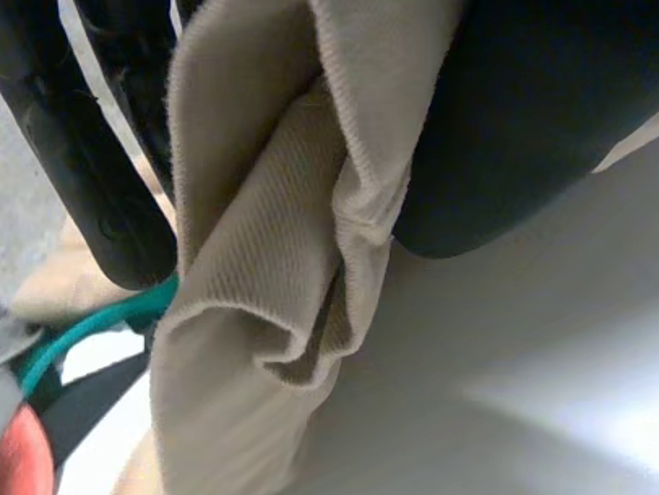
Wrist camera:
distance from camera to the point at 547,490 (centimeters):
17.2
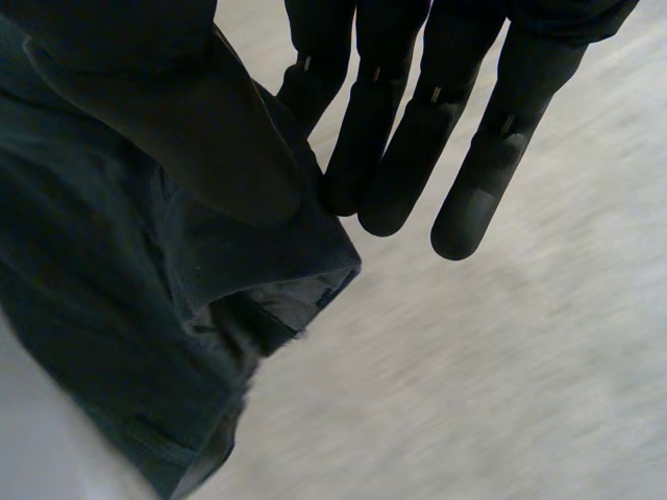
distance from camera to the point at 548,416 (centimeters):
51.5
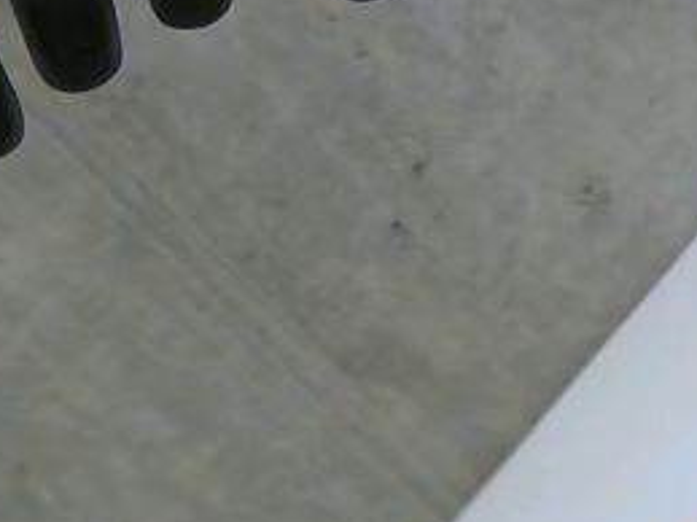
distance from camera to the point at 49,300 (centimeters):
60.6
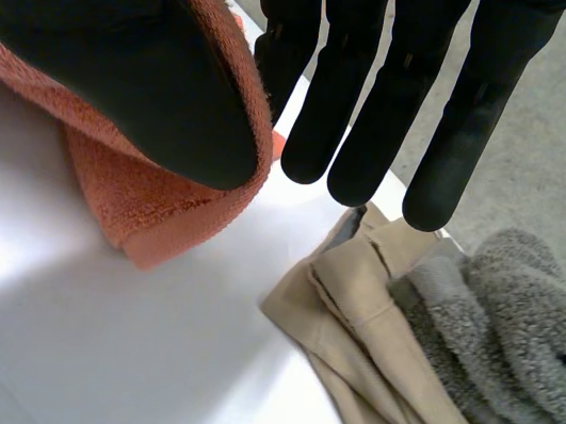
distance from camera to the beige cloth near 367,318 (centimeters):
19.5
